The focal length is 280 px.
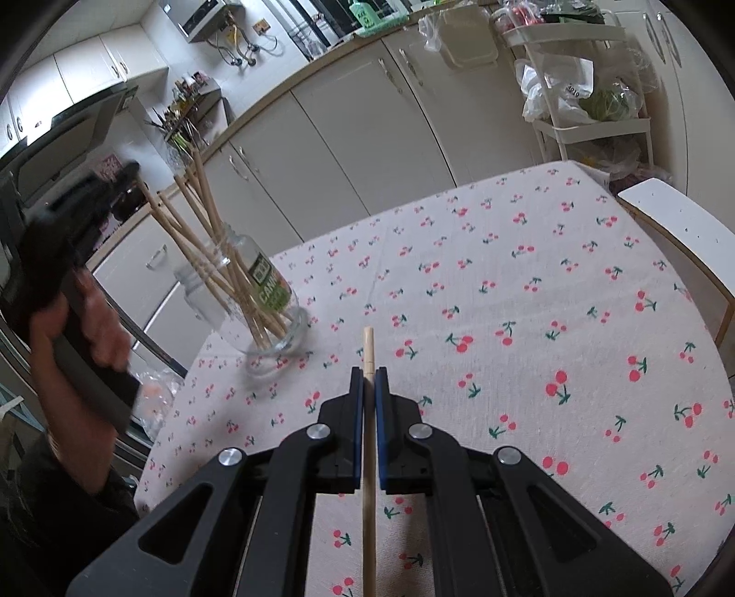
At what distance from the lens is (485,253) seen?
21.0 cm

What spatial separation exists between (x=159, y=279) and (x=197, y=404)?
105.0 cm

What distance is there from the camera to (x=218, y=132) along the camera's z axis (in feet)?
4.33

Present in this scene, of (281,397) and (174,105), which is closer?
(281,397)

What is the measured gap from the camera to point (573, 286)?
146 mm

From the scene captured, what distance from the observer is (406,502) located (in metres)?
0.12

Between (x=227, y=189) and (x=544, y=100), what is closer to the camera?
(x=544, y=100)

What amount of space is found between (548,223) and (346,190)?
3.283ft

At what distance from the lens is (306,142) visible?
0.93 m

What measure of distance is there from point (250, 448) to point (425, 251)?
0.743 feet

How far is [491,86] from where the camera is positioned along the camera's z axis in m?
0.61

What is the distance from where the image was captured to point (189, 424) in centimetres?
24.9

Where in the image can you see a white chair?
(675, 229)

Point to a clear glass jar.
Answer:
[256,298]

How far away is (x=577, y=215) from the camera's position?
0.18m

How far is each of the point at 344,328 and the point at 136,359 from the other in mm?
1097

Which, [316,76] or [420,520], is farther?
[316,76]

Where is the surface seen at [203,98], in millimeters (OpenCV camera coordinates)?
(-1006, -1270, 1124)

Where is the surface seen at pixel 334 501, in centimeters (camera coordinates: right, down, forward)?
(-2.0, 11.0, 13.3)

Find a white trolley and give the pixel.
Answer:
[592, 82]

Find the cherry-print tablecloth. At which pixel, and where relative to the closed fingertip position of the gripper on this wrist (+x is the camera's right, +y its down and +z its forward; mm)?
[528,298], offset (100, -43, 32)
